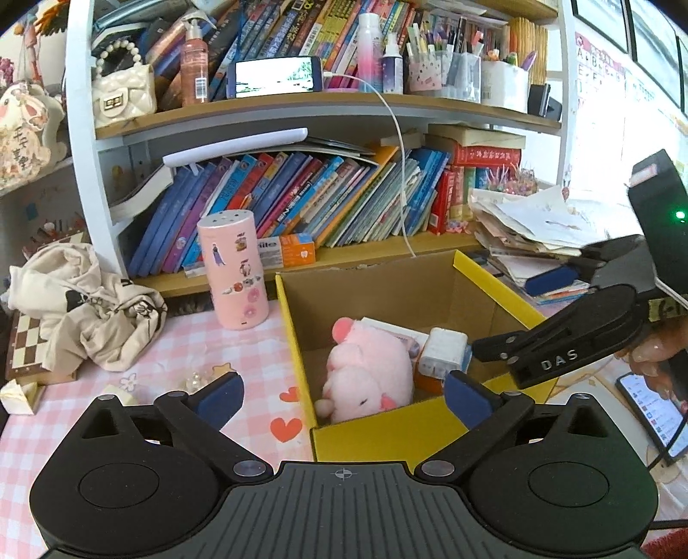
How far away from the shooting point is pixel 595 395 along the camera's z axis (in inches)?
12.35

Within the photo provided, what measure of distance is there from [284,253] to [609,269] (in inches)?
18.66

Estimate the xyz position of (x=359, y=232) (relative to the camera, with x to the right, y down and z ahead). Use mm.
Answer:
(27, -126, 619)

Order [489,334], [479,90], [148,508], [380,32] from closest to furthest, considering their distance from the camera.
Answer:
1. [148,508]
2. [489,334]
3. [380,32]
4. [479,90]

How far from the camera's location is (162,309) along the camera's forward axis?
464 mm

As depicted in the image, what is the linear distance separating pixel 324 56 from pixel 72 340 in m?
0.600

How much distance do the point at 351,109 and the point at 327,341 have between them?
0.404 m

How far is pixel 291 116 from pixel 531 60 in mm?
496

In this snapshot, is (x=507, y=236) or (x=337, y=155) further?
(x=337, y=155)

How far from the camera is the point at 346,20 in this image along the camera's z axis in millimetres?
405

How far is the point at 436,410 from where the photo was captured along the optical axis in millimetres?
201

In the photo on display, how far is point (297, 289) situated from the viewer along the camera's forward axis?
1.218 feet

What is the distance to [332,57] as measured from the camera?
1.441 ft

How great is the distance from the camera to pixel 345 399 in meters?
0.209

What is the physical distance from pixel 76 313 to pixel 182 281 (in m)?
0.207

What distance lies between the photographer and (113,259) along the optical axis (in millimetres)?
413

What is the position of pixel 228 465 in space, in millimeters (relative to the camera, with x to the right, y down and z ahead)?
(-25, 37, 60)

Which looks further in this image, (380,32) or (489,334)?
(380,32)

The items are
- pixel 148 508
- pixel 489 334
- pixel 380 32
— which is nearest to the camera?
pixel 148 508

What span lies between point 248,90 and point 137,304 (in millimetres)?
375

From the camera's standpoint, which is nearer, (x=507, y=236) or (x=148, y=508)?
(x=148, y=508)

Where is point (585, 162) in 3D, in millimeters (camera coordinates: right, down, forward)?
(993, -558, 967)

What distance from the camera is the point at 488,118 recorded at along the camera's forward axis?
54.0 cm
